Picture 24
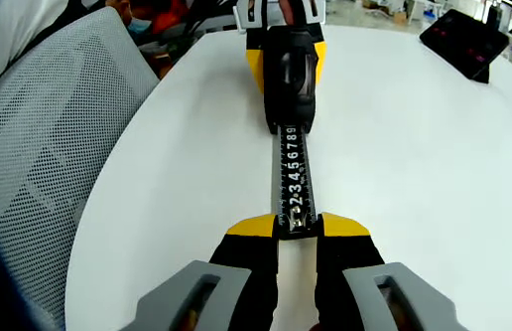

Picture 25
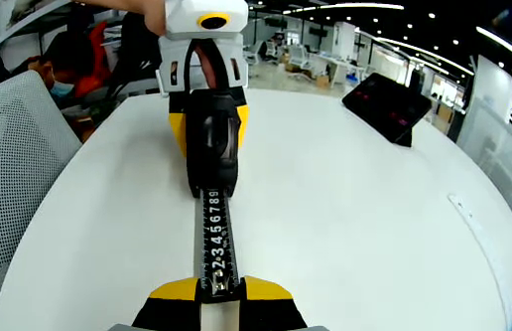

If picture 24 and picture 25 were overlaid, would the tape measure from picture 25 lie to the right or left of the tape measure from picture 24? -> left
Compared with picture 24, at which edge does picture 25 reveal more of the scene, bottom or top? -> top
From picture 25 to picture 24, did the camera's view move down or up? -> down
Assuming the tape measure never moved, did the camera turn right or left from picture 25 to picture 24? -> left
